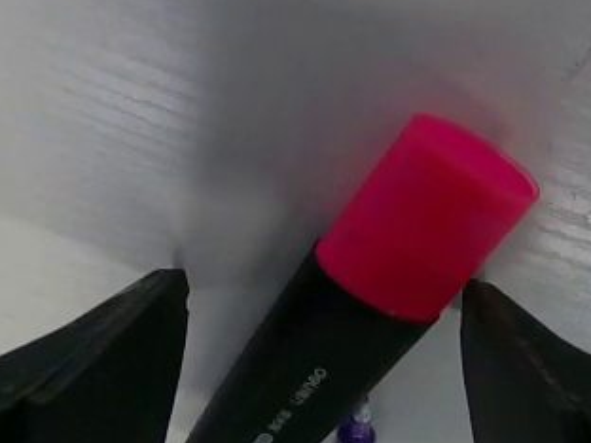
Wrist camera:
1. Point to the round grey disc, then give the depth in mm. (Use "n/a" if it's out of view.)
n/a
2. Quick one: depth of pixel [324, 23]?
About 123 millimetres.
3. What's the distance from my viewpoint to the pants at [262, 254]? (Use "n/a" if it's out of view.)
n/a
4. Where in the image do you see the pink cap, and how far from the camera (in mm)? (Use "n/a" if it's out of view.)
[425, 211], 124 millimetres
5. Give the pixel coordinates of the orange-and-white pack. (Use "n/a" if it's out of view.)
n/a
